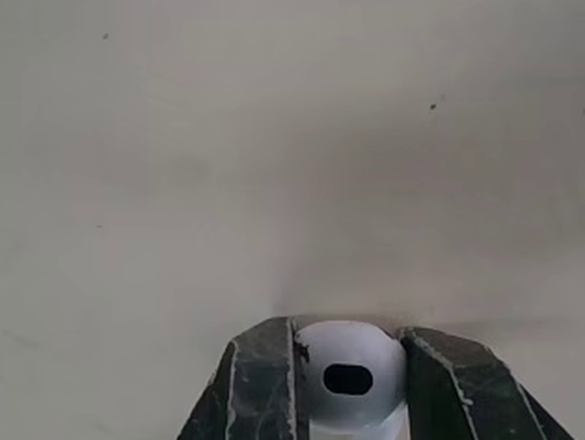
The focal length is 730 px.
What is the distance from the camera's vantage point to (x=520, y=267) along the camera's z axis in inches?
3.72

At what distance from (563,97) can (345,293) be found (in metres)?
0.036

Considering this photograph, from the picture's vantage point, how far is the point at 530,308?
0.315 ft

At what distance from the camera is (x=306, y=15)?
86mm

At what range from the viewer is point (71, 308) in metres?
0.099

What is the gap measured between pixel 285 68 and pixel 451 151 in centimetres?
2.3

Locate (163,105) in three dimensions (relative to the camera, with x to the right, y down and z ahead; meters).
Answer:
(-0.016, -0.014, 0.090)

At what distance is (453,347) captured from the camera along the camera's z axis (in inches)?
3.59

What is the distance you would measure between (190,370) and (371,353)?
0.083 feet

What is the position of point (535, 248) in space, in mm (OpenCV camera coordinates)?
(31, 4, 94)

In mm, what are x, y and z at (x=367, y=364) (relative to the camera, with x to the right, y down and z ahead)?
(10, 19, 96)

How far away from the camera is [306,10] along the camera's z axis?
0.283ft

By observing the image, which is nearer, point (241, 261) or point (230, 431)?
point (230, 431)

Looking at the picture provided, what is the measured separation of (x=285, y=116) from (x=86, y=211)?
29 millimetres

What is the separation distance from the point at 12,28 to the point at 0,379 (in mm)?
48

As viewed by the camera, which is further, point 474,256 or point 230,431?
point 474,256

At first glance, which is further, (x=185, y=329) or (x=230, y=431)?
(x=185, y=329)

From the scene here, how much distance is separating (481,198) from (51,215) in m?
0.055

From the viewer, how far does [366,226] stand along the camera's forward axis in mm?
94

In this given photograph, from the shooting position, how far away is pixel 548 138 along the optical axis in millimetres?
89

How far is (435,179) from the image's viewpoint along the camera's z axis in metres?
0.091
